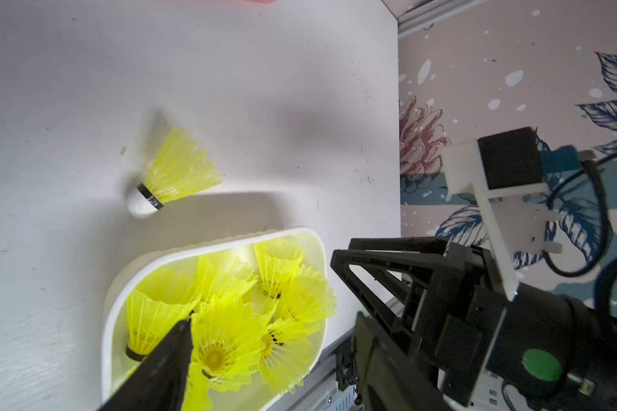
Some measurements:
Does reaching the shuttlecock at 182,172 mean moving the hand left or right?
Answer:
left
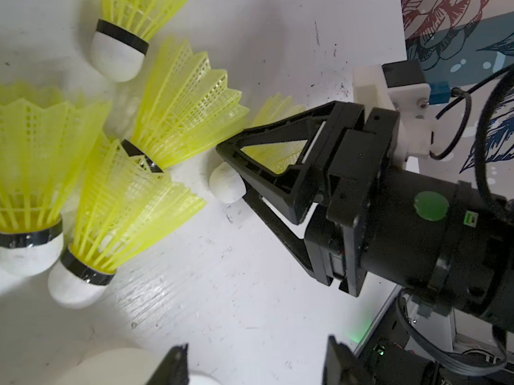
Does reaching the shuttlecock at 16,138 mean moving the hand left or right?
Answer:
left
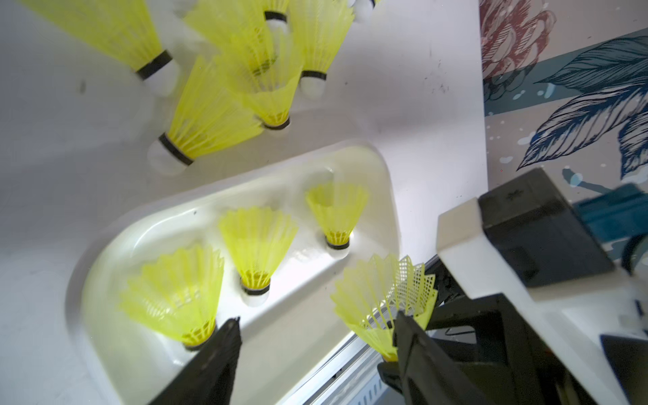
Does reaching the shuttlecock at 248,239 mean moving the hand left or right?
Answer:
left
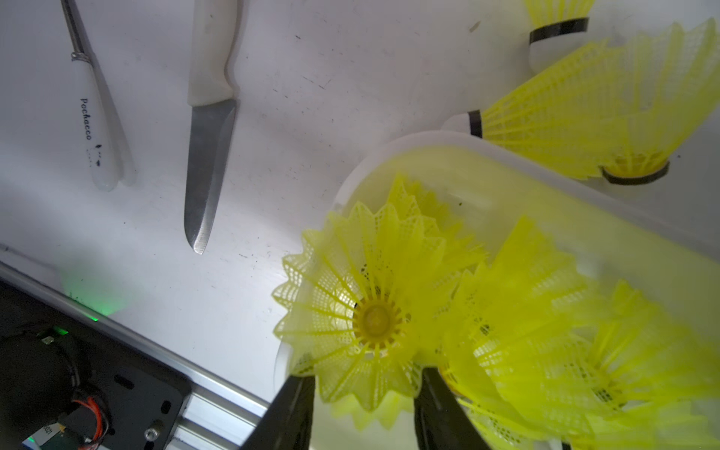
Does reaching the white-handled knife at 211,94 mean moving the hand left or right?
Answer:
left
